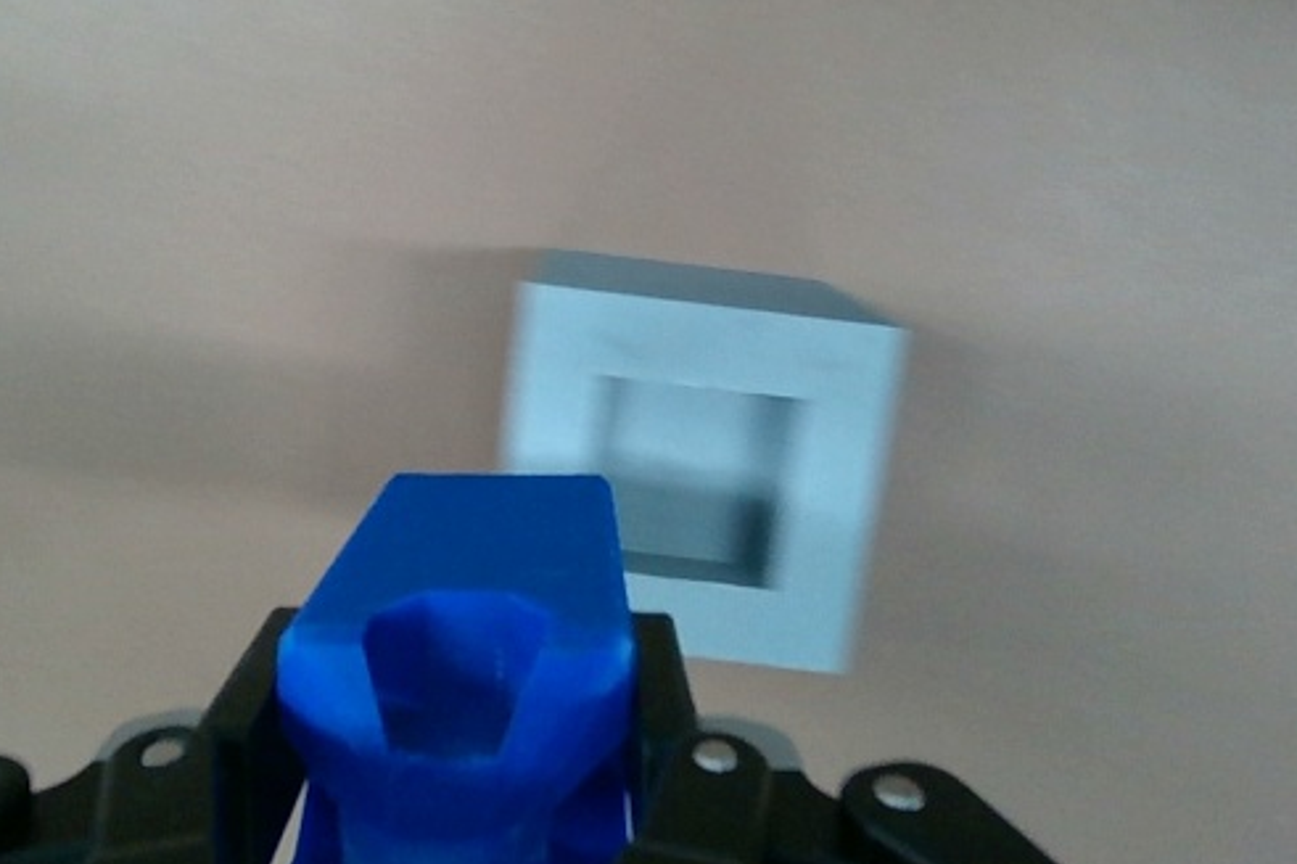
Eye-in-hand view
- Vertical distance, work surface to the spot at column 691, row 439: 6.7 cm
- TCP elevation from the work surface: 17.3 cm
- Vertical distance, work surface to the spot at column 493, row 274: 0.0 cm
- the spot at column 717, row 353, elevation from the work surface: 7.7 cm
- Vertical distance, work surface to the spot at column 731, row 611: 7.6 cm
